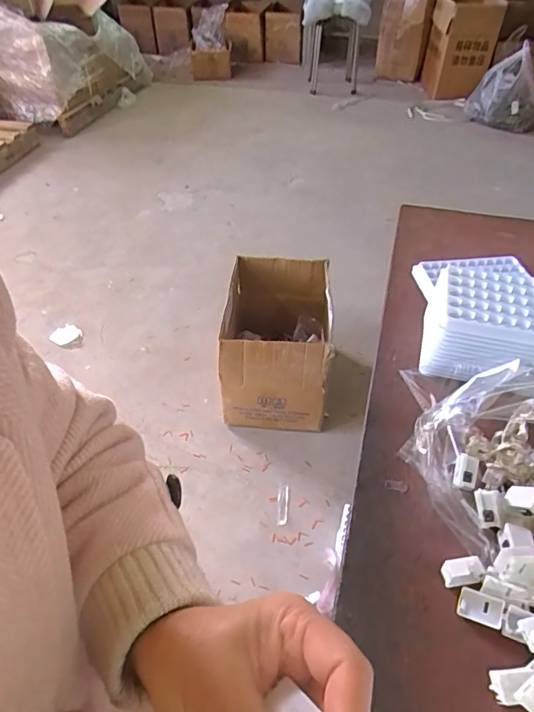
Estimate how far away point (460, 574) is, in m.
0.331
